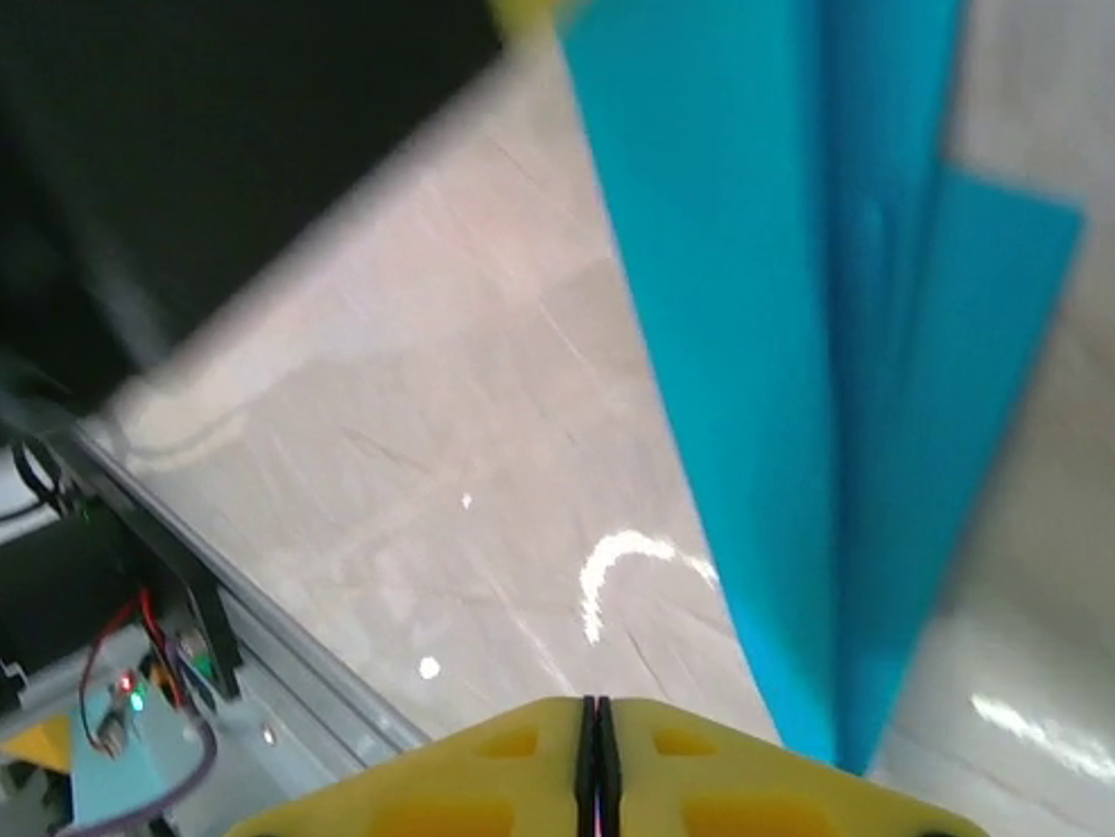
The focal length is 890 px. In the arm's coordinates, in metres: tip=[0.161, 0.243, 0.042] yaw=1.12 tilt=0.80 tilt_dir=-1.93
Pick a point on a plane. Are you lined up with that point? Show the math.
Plane: at (819, 313)
Where the gripper would land if lowered straight down: (792, 578)
Error right in the picture ≈ 0.000 m
Error up in the picture ≈ 0.038 m
Picture right, in the arm's axes = (cos(yaw), sin(yaw)) = (cos(1.12), sin(1.12)) = (0.436, 0.900)
Picture up, in the arm's axes = (-sin(yaw), cos(yaw)) = (-0.900, 0.436)
Move = error right · picture right + error up · picture up = 0.000 · (0.436, 0.900) + 0.038 · (-0.900, 0.436) = (-0.034, 0.017) m
Goal = tip + move = (0.161, 0.243) + (-0.034, 0.017) = (0.127, 0.260) m
Distance to move = √((-0.034)² + 0.017²) = 0.038 m
Lined up (within 0.02 m)? 0.038 ≥ 0.02, so no
